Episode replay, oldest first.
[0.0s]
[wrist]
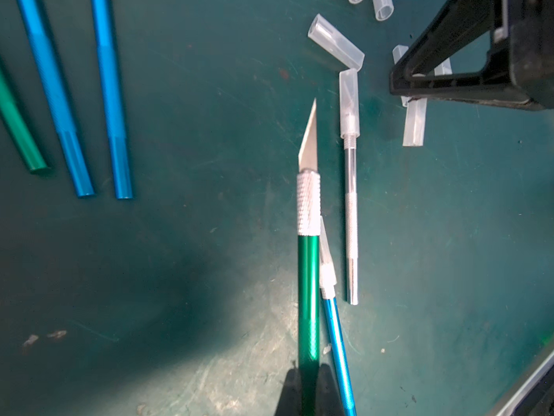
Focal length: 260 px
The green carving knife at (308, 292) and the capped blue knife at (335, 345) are 0.09 m apart.
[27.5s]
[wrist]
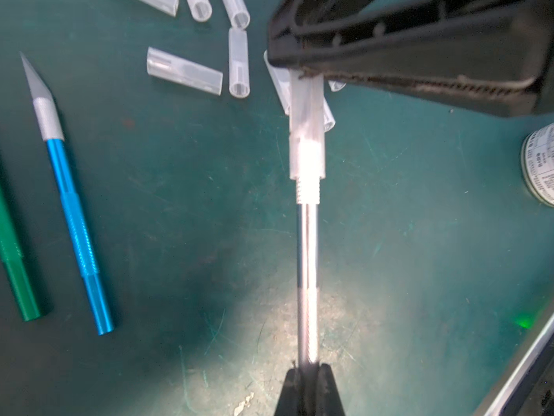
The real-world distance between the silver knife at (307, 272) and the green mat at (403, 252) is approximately 0.13 m.
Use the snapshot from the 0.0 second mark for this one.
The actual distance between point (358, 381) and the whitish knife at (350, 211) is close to 0.10 m.
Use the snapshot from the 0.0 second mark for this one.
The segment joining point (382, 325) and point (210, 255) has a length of 0.12 m.
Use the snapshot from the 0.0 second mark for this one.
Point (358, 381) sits 0.16 m from the camera.
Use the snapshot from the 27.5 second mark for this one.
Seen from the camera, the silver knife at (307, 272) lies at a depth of 0.09 m.
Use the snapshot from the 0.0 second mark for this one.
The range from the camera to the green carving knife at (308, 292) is 0.09 m.
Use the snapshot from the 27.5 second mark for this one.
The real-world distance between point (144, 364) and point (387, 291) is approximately 0.15 m.
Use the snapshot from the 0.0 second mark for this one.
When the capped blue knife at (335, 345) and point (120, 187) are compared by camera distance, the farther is the capped blue knife at (335, 345).
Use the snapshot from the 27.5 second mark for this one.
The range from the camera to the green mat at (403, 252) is 0.18 m.
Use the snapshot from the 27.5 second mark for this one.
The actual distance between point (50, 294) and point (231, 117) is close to 0.12 m.
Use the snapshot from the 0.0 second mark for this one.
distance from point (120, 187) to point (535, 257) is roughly 0.34 m
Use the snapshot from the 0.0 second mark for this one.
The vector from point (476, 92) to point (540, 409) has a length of 0.28 m.
